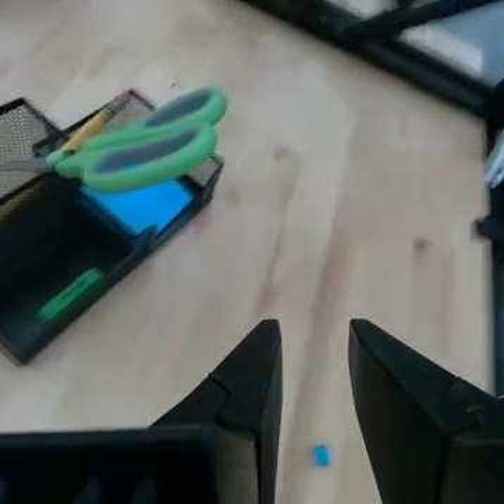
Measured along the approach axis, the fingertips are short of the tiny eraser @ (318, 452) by 6.7 inches.
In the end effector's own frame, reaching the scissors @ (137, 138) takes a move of 3.0 inches to the left, 1.3 inches up and 5.2 inches forward.
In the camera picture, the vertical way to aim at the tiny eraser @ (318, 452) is down.
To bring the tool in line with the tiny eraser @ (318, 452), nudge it right.
